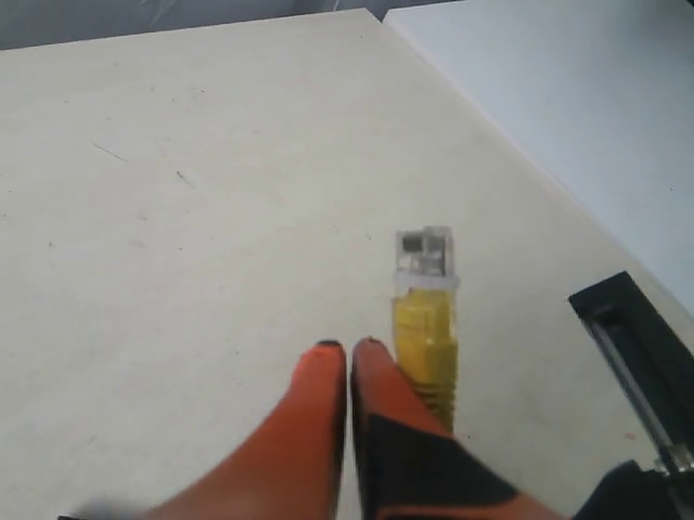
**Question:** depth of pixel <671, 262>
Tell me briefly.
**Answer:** Around 70.5 cm.

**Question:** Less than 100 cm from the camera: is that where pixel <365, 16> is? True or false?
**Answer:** true

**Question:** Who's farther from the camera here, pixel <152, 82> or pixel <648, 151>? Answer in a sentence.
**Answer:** The farther one is pixel <648, 151>.

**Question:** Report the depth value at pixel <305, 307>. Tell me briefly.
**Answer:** Approximately 45.0 cm.

